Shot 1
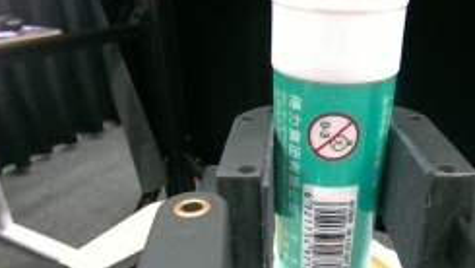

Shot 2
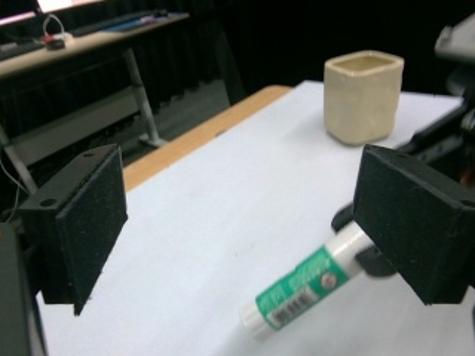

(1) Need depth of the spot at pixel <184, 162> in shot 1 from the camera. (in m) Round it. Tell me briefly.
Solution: 1.5 meters or so.
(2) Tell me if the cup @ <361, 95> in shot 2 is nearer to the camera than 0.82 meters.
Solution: yes
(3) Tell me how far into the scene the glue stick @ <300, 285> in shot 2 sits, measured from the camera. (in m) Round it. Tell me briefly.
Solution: Somewhere near 0.2 meters.
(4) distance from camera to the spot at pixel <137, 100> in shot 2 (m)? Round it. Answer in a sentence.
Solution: The spot at pixel <137, 100> in shot 2 sits about 1.9 meters away.
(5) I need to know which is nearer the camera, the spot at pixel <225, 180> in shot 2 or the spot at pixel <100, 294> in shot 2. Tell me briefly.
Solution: Looks like the spot at pixel <100, 294> in shot 2.
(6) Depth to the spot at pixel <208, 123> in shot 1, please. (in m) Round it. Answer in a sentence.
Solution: The depth is 1.5 meters.
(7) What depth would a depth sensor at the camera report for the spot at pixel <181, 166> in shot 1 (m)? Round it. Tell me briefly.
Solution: 1.5 meters, roughly.
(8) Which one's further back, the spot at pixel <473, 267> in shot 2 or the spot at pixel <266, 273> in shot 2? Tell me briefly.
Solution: the spot at pixel <266, 273> in shot 2
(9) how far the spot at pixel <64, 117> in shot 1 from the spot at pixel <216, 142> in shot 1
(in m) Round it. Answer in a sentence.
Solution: That's roughly 1.3 meters.
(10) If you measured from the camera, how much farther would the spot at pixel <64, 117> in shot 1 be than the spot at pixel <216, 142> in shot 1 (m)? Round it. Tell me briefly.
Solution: Something like 1.0 meters.
